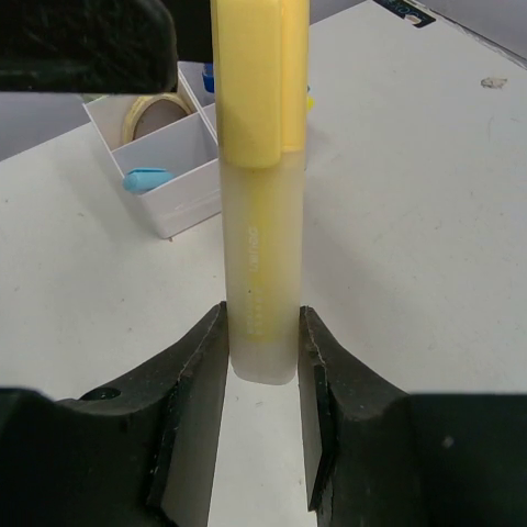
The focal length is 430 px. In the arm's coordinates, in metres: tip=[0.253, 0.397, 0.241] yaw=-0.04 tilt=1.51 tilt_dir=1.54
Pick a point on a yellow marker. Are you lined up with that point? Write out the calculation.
Yellow marker: at (261, 35)
Spot straight below the gripper: (264, 317)
Error right in the image ≈ 0.010 m
Error up in the image ≈ 0.023 m
Image right, in the arm's axes = (cos(yaw), sin(yaw)) = (cos(-0.04), sin(-0.04)) = (0.999, -0.040)
Image up, in the arm's axes = (-sin(yaw), cos(yaw)) = (0.040, 0.999)
Move = error right × image right + error up × image up = 0.010 × (0.999, -0.040) + 0.023 × (0.040, 0.999) = (0.011, 0.023) m
Target = tip + move = (0.253, 0.397) + (0.011, 0.023) = (0.264, 0.420) m
Distance to move = √(0.011² + 0.023²) = 0.025 m
Lined up (within 0.02 m)? 0.025 ≥ 0.02, so no
